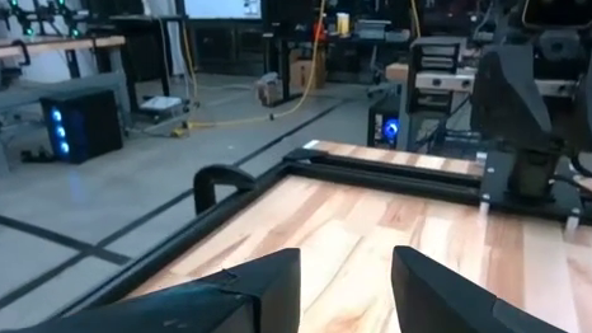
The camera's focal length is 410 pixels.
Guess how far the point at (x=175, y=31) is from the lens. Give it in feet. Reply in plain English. Estimated at 17.0 feet.
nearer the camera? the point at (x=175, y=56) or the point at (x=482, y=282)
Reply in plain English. That would be the point at (x=482, y=282).
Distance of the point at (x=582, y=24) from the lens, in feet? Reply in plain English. Depth: 0.9 feet.
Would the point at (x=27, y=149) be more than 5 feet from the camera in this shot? Yes
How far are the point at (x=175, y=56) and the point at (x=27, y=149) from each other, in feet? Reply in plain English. I get 7.6 feet.
